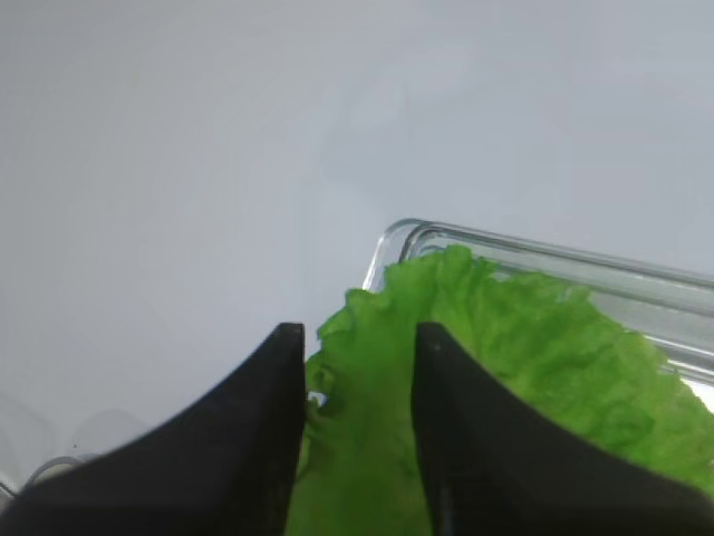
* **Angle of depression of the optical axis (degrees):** 59
